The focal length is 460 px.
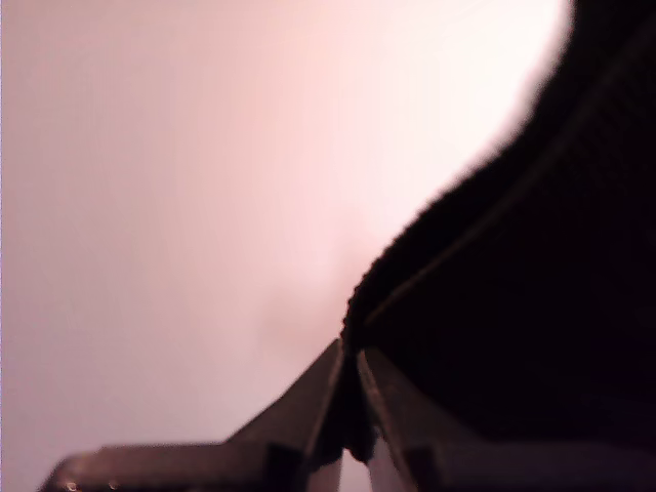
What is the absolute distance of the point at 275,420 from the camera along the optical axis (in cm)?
8.6

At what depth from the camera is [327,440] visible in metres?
0.096

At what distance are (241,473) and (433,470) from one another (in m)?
0.024

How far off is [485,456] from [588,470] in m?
0.011

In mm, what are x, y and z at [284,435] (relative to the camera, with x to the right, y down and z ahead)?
(-10, 32, 82)

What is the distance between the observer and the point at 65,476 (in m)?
0.054

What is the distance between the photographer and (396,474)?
8.0 cm

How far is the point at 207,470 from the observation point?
54 mm

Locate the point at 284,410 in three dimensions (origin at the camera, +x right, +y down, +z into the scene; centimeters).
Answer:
(-1.1, 3.0, 9.0)

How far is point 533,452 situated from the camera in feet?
0.183

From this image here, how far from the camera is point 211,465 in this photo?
0.180 ft

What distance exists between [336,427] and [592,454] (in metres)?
0.064

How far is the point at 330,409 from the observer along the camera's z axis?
3.87 inches

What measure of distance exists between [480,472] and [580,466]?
0.012 meters

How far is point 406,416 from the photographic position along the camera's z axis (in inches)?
3.43

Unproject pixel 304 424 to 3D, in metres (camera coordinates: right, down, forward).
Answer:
(-0.006, 0.031, 0.085)
